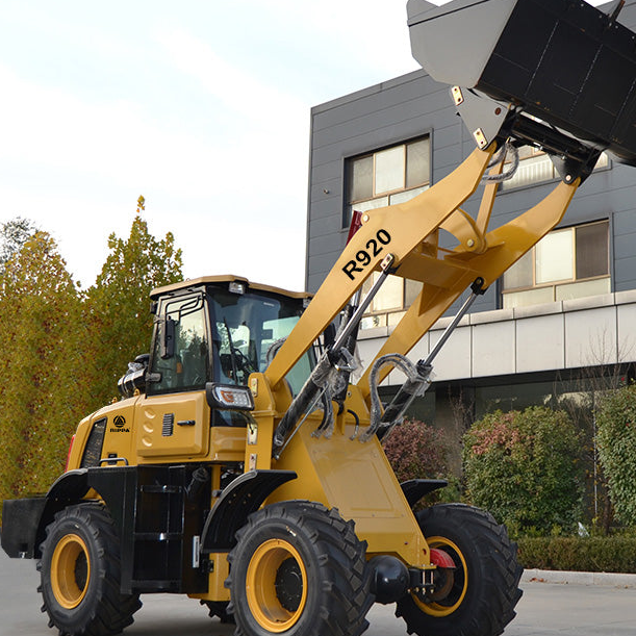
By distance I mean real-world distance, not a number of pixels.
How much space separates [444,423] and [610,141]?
18019 millimetres

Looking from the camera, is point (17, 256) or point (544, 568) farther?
point (17, 256)

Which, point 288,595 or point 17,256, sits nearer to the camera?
point 288,595

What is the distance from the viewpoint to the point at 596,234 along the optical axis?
894 inches

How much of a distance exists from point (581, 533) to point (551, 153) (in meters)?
12.8

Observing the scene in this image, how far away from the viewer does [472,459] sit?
19122 mm

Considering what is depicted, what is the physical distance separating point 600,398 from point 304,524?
1326cm

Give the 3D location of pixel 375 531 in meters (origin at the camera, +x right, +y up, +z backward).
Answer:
(0.45, -1.67, -7.87)

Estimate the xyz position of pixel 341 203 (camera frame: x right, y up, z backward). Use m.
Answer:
(0.67, 3.20, -27.94)

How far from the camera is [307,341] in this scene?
8101 millimetres

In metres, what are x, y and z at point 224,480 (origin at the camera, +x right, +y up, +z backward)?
(-0.81, -1.40, -8.68)

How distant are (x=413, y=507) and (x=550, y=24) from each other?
484 cm

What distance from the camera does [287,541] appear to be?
7.17 meters

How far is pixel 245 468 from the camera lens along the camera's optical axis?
829 centimetres

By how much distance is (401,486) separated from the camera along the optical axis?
29.7 feet

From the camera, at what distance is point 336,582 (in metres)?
6.83

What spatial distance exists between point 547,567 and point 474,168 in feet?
37.0

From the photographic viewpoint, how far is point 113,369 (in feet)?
67.7

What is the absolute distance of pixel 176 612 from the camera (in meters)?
11.2

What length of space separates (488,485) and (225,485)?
10874 mm

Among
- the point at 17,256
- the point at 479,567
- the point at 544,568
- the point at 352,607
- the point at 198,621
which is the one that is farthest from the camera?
the point at 17,256

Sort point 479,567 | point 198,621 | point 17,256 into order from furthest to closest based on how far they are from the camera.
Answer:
point 17,256
point 198,621
point 479,567

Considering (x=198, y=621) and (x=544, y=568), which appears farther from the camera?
(x=544, y=568)
